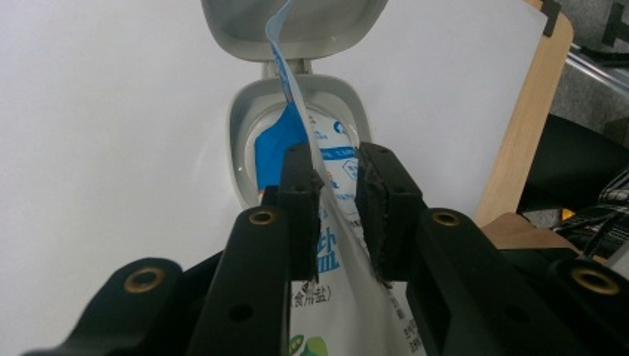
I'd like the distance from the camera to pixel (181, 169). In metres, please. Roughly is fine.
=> The depth is 0.25m.
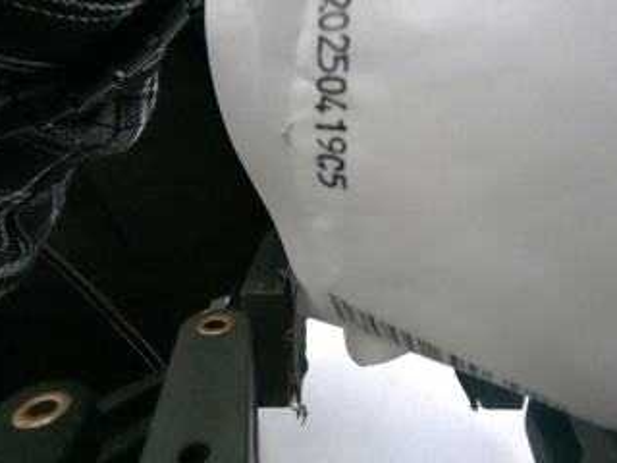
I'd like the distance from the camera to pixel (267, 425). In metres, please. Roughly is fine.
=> The depth is 0.25m.
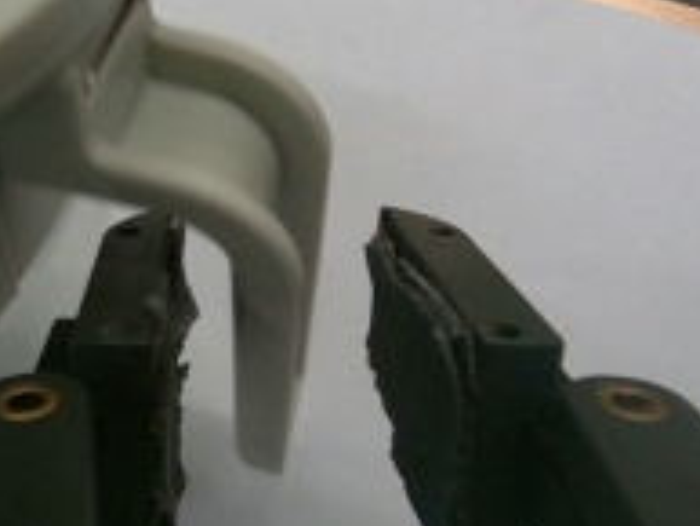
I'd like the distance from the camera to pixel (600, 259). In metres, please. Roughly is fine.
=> The depth is 0.20m.
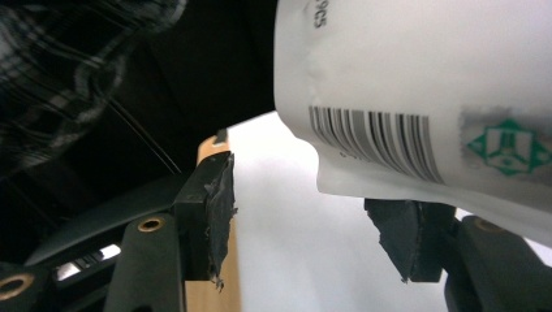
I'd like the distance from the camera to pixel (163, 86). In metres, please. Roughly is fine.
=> The depth is 0.96m.
